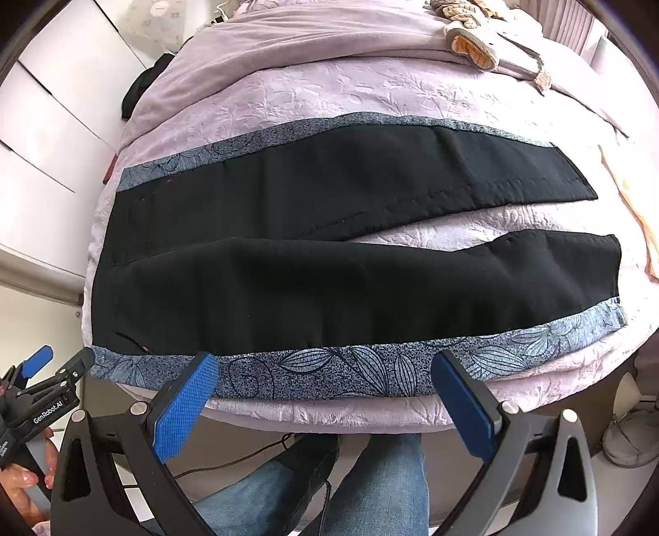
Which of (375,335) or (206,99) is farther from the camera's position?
(206,99)

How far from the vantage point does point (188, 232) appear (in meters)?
0.293

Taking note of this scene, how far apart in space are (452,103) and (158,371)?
58.1cm

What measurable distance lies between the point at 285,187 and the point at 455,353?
0.853 feet

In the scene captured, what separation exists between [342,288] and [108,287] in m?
0.325

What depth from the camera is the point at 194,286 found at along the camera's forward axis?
0.232 m

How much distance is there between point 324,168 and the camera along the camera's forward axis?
28.9 cm

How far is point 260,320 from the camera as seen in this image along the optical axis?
0.769 feet

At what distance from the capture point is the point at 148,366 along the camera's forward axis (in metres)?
0.248

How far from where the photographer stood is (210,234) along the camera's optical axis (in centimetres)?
28.7

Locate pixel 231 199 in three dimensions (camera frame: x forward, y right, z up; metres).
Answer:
(0.300, -0.121, 0.105)

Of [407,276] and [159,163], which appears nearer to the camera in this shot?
[407,276]

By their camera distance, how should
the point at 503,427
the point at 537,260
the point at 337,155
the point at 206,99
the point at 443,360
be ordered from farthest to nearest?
the point at 206,99
the point at 337,155
the point at 537,260
the point at 443,360
the point at 503,427

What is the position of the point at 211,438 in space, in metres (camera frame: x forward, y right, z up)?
(0.764, -0.441, -0.613)

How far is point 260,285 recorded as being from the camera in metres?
0.231

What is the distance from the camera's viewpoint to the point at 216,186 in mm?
310

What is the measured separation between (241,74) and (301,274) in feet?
1.515

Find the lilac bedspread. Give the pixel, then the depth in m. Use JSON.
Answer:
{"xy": [329, 102], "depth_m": 0.326}
